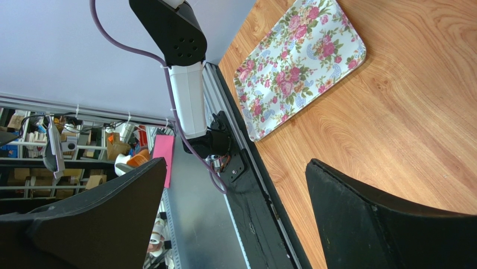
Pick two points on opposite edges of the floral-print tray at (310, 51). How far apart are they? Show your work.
Real size: about 29.7 cm
Opposite edges: (239, 99), (347, 18)
Apparent size = sqrt((347 - 239)^2 + (99 - 18)^2) = 135 px
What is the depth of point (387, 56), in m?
0.35
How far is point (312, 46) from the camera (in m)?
0.46
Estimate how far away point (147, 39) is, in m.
0.67
